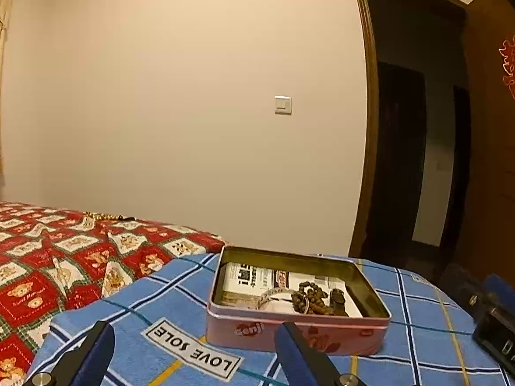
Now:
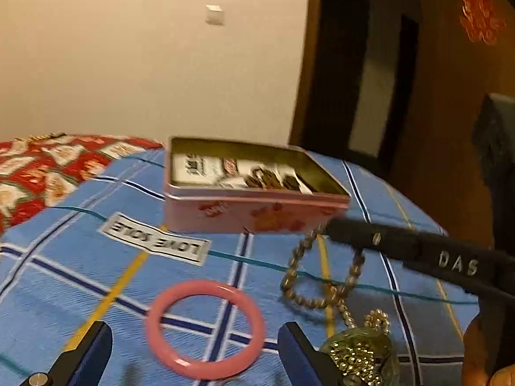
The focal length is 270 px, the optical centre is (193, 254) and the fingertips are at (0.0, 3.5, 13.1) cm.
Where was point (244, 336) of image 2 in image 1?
out of view
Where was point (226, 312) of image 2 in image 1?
out of view
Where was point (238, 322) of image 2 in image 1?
out of view
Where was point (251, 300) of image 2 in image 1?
out of view
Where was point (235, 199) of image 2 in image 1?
[272, 321]
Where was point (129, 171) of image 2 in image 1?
[183, 275]
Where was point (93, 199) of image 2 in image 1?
[143, 300]
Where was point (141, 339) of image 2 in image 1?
out of view
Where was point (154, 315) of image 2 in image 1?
out of view
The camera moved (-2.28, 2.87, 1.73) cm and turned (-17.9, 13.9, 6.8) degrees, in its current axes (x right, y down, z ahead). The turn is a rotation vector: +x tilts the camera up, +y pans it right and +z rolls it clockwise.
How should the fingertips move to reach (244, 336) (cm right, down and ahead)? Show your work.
In image 1: out of view, so can't triangulate
Estimated depth ≈ 16.6 cm
Right of the camera ≈ 3.3 cm
Down from the camera ≈ 5.3 cm
From the fingertips = (right, down, depth) − fingertips = (3.3, 5.3, 16.6) − (0.0, 3.5, 13.1) = (3.3, 1.8, 3.5) cm
Between the fingers? no
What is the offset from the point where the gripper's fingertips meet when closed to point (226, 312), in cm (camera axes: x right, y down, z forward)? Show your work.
In image 1: out of view, so can't triangulate
Estimated depth ≈ 18.1 cm
Right of the camera = (x − centre x) × depth / focal length = (226 − 193) × 18.1 / 270 = 2.2 cm
Down from the camera = (y − centre y) × depth / focal length = (312 − 254) × 18.1 / 270 = 3.9 cm
From the fingertips = (right, down, depth) − fingertips = (2.2, 3.9, 18.1) − (0.0, 3.5, 13.1) = (2.2, 0.4, 5.0) cm
Between the fingers? no
